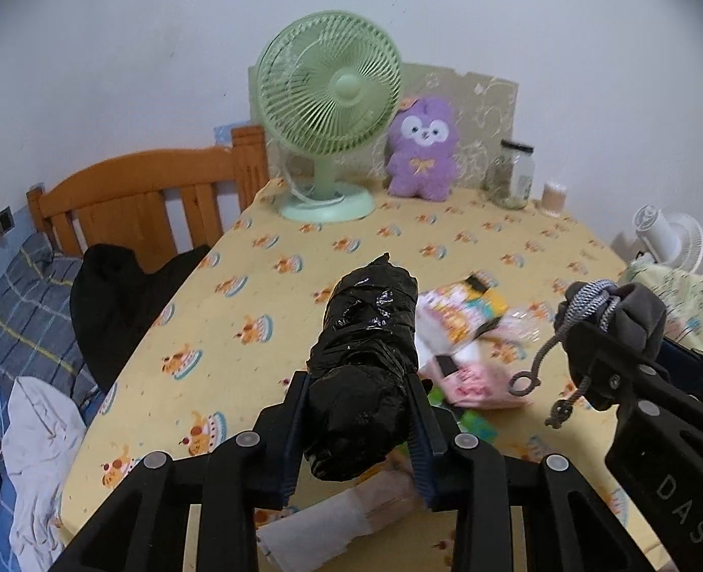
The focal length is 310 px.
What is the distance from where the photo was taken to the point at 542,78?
50.3cm

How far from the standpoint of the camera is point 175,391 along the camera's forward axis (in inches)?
8.54

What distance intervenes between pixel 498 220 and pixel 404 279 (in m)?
0.458

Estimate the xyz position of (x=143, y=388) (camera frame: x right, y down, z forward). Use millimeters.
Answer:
(-179, 85, 215)

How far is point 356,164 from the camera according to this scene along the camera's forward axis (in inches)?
26.23

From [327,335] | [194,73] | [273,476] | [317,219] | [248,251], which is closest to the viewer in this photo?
[273,476]

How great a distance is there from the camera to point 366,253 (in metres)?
0.405

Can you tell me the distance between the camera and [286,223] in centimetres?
48.6

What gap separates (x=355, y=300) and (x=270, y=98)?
319 mm

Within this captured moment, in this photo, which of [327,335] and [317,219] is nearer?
[327,335]

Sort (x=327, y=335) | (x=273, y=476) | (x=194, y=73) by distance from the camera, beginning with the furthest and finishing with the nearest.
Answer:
(x=194, y=73), (x=327, y=335), (x=273, y=476)

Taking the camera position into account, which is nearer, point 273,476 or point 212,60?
point 273,476

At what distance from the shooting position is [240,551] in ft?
0.128

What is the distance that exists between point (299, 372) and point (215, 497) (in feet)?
0.201

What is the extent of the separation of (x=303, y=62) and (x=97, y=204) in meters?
0.782

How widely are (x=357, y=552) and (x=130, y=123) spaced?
926 millimetres

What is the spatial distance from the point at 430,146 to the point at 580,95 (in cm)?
45.4

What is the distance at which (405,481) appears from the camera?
154mm

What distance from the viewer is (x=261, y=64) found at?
0.973 ft

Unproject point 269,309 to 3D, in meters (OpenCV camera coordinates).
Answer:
(-0.082, 0.023, 0.308)

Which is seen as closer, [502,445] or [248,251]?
[502,445]

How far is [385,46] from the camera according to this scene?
339 mm

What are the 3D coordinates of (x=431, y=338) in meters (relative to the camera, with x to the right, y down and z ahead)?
(0.060, 0.039, 0.228)
